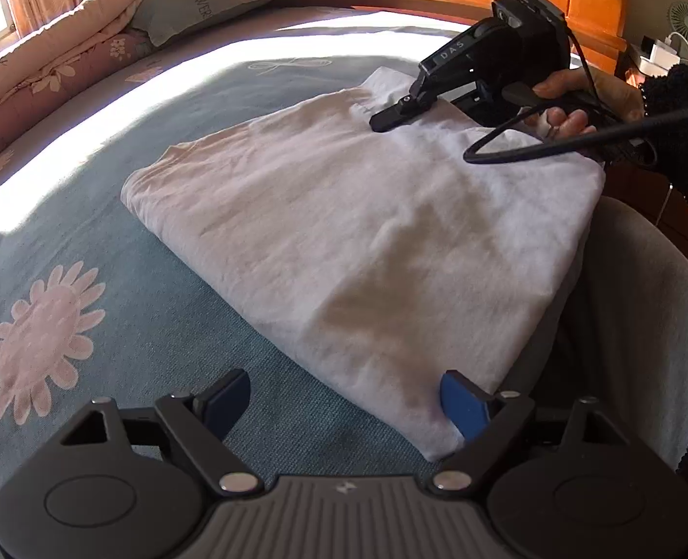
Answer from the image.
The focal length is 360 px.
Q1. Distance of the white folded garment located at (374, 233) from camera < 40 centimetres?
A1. Yes.

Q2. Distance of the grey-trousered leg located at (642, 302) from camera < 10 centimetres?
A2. No.

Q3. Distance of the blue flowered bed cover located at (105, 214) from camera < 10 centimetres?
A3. No.

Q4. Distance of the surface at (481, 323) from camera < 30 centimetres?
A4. Yes.

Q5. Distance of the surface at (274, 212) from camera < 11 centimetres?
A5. No.

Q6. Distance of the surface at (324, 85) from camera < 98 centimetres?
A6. Yes.

